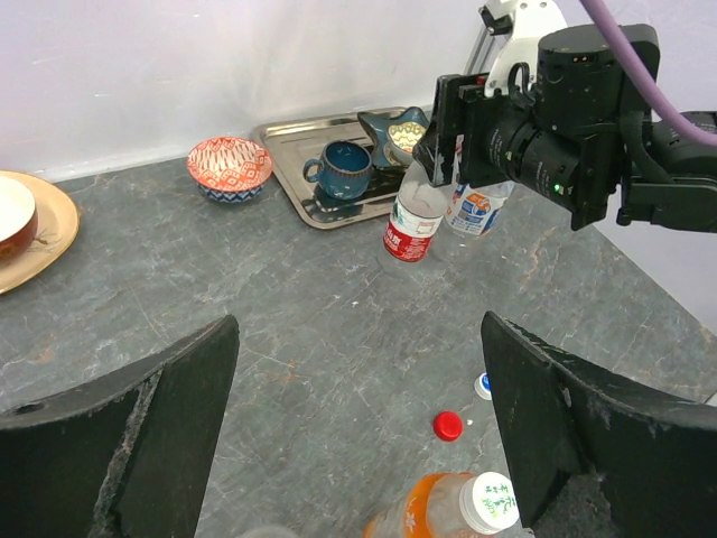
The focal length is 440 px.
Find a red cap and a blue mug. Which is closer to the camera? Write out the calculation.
Red cap: pixel (446, 425), depth ≈ 49.4 cm
Blue mug: pixel (344, 170), depth ≈ 64.2 cm
Depths: 49.4 < 64.2
Closer: red cap
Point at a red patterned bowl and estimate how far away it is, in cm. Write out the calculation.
Position in the image: (230, 167)
Edge pixels: (188, 169), (271, 169)
Span in the image = 271 - 188 = 83 px
Real span ≈ 11.3 cm
Distance = focal length * real span / span in the image = 440 * 11.3 / 83 = 59.9 cm
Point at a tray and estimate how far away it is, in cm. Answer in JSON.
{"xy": [295, 142], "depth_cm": 76.2}
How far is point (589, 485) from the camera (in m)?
0.08
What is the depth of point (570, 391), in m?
0.09
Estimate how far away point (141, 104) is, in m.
0.62
